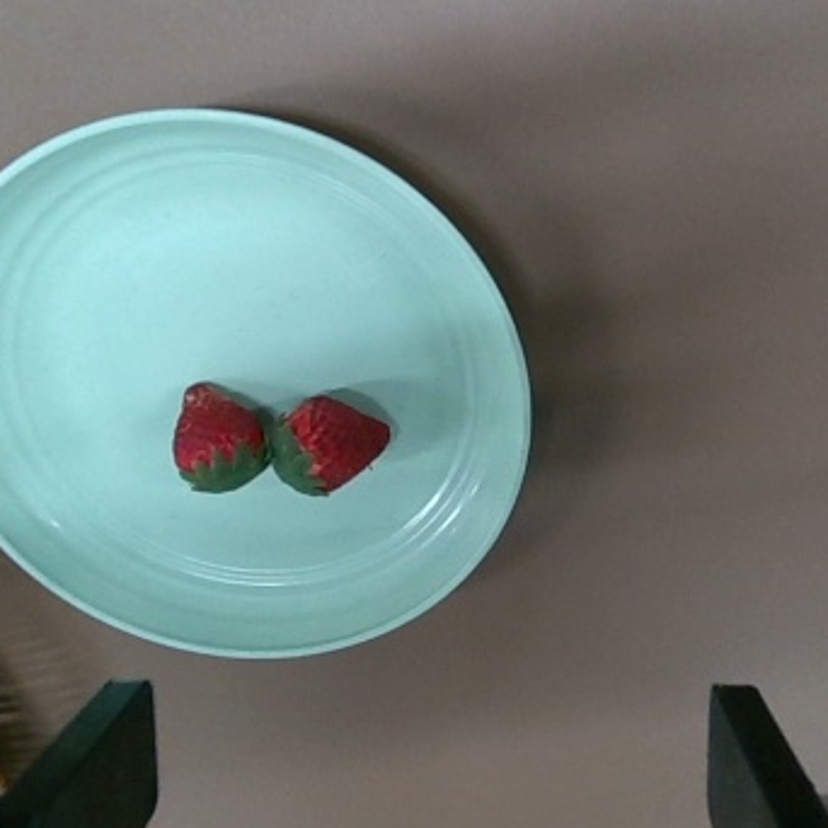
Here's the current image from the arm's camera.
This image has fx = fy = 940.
If the plate at 100,277 were knocked straight sideways toward the closer of the photo's left and right edges, which edge would it head for, left or right? Left.
Which vertical line of a 3x3 composition grid lies farther from the plate at 100,277: left or right? Right.
